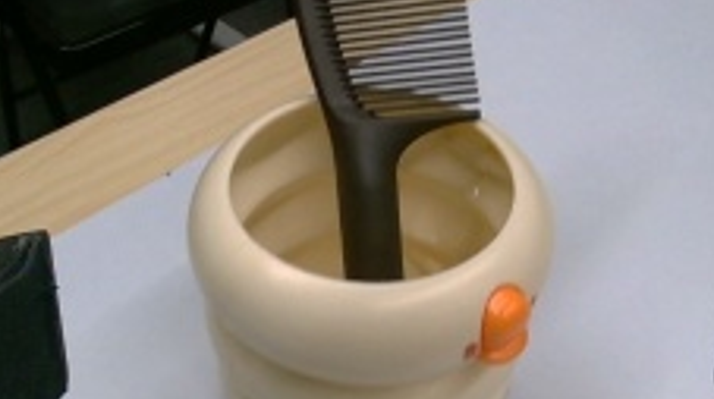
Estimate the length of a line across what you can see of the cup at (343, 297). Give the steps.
Actual size ~ 8.4 cm
Endpoints: (200, 280), (528, 321)
Apparent size = sqrt((528 - 200)**2 + (321 - 280)**2) = 331 px
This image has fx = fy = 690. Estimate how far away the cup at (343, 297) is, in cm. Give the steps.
Depth = focal length * actual size / apparent size = 690 * 8.4 / 331 = 17.5 cm
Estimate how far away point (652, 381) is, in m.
0.255
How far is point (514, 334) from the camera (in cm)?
16.9
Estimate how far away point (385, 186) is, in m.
0.204
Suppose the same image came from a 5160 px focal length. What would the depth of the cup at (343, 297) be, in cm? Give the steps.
Depth = focal length * actual size / apparent size = 5160 * 8.4 / 331 = 130.9 cm
